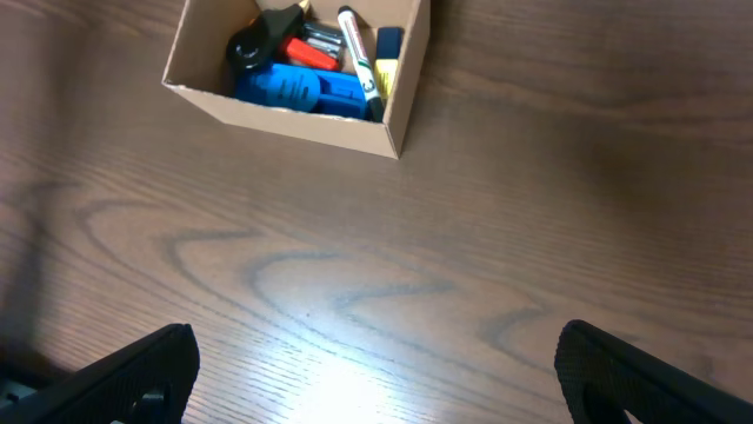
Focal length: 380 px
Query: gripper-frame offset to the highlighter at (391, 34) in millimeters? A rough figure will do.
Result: Right by 15 millimetres, up by 73 millimetres and forward by 339 millimetres
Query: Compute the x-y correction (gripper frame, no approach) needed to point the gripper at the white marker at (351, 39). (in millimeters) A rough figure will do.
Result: Left by 23 millimetres and up by 69 millimetres
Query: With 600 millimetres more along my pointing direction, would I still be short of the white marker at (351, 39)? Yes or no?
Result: No
